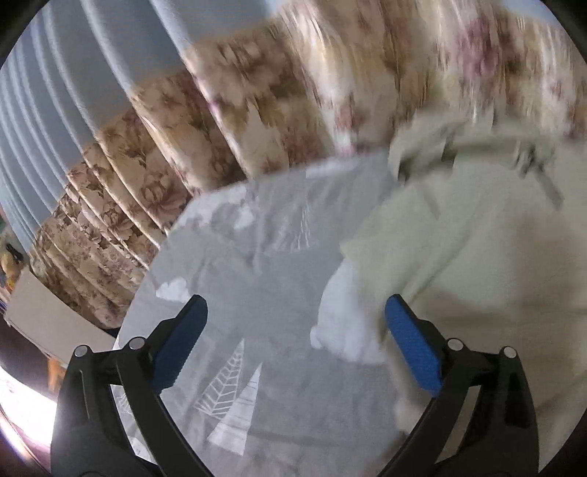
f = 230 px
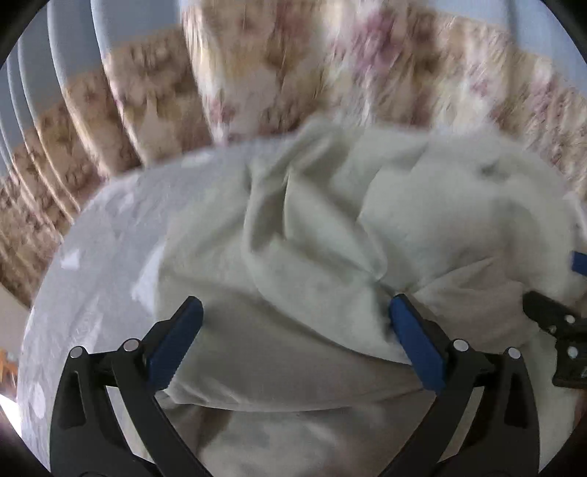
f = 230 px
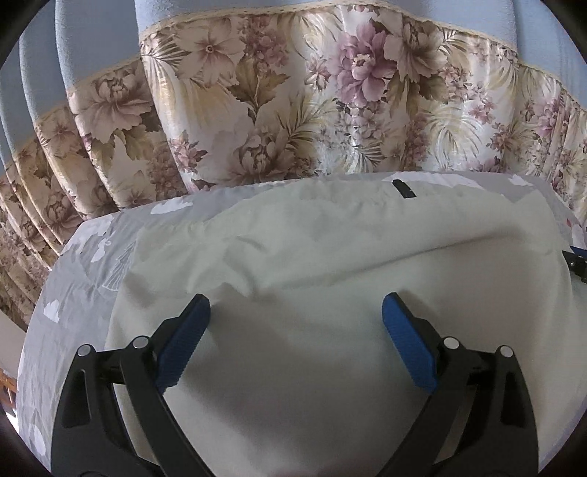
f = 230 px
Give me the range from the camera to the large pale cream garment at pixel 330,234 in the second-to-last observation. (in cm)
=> Looks like 12.3 cm.
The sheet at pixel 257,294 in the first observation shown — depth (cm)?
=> Looks like 20.7 cm.
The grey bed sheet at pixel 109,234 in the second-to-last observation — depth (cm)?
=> Estimated at 23.4 cm.
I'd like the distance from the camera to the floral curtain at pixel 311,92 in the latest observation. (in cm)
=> Roughly 30.7 cm from the viewpoint.
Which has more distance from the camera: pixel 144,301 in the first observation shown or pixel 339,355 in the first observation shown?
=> Pixel 144,301 in the first observation shown is further.
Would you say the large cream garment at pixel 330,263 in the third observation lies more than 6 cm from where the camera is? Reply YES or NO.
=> YES
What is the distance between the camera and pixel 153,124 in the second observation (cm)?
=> 32.8 cm.
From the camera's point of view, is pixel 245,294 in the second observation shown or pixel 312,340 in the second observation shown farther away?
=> My answer is pixel 245,294 in the second observation shown.
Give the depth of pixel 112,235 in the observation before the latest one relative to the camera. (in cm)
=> Roughly 23.2 cm.
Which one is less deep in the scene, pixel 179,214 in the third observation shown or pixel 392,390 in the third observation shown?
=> Going with pixel 392,390 in the third observation shown.
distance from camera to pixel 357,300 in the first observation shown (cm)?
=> 16.7 cm, roughly.
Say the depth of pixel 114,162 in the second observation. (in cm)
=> About 35.8 cm from the camera.
